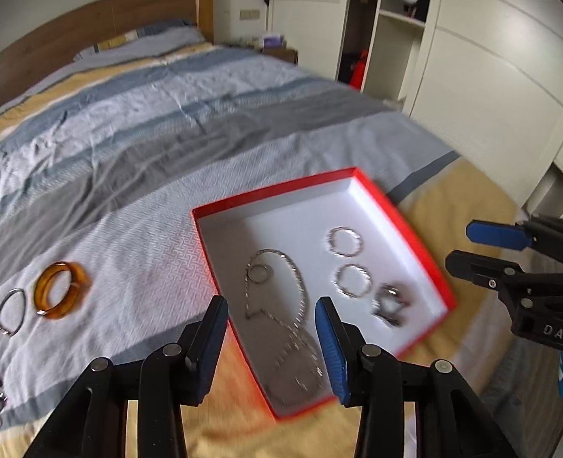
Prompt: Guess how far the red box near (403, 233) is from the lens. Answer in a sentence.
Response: Looking through the camera, the red box near (403, 233) is about 25.6 centimetres away.

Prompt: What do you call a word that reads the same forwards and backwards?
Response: A word that reads the same in both directions is called a palindrome.

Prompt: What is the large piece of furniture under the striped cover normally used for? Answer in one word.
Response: Sleeping

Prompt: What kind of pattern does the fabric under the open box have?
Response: It has broad stripes in grey, blue-grey, white and yellowish tan.

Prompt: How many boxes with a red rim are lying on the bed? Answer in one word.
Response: One

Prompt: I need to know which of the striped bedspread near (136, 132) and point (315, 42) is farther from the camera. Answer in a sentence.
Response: Between the striped bedspread near (136, 132) and point (315, 42), the object deeper in the scene is point (315, 42).

